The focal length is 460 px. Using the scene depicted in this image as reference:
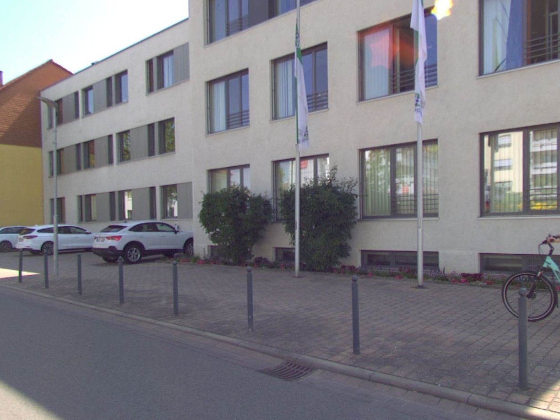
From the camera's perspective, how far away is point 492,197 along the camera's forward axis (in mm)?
12918

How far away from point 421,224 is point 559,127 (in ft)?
12.0

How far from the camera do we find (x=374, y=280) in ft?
35.2

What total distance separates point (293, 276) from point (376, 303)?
405cm

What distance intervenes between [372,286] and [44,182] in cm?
3052

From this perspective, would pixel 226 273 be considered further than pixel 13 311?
Yes

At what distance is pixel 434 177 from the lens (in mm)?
11967

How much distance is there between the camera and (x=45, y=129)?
1317 inches

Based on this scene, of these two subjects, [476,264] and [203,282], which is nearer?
[476,264]

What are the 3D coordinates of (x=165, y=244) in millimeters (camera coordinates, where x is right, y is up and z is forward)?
(-4488, -1323, 18018)

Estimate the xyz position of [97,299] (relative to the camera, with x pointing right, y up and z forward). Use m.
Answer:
(-3.79, -1.82, 9.56)

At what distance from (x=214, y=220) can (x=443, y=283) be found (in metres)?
7.40

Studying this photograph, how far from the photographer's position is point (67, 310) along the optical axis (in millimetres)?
8809

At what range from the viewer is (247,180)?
54.5ft

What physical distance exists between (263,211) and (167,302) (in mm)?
6125

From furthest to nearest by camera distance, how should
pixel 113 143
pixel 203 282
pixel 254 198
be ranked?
pixel 113 143 > pixel 254 198 > pixel 203 282

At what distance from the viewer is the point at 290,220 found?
12.6 metres

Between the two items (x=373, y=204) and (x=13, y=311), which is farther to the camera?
(x=373, y=204)

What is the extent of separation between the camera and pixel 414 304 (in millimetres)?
7860

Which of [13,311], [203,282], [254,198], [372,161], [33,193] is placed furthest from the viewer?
[33,193]

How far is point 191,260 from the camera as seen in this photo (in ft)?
53.3

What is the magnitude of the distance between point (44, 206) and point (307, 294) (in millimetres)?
30039

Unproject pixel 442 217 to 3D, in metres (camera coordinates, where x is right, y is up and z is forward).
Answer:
(4.06, -0.20, 11.27)
